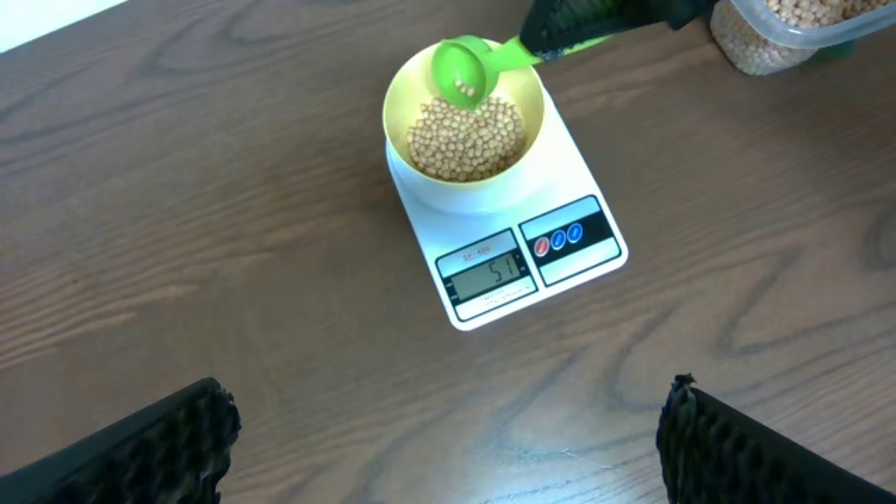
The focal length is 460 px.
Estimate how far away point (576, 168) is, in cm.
37.3
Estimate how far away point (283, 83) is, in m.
0.447
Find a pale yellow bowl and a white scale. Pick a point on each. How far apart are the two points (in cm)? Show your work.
Pale yellow bowl: pixel (412, 91), depth: about 35.9 cm
White scale: pixel (514, 254), depth: about 36.3 cm
Difference across the image: about 15.2 cm
Depth difference = 36.3 - 35.9 = 0.4 cm
Total distance = sqrt(difference across the image^2 + depth difference^2) = sqrt(15.2^2 + 0.4^2) = 15.2 cm
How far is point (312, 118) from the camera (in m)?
0.434
